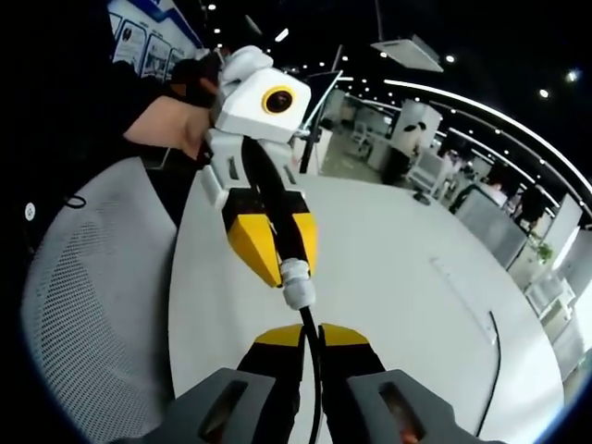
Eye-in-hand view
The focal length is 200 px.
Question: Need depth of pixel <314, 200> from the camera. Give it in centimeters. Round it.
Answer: 53 cm

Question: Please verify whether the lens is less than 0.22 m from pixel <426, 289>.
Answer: No

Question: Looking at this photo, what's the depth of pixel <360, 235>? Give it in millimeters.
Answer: 448 mm

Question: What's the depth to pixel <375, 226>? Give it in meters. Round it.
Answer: 0.50 m

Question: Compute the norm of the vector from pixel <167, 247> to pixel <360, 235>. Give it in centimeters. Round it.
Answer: 41 cm

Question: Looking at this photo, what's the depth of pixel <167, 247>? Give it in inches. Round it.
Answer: 11 in

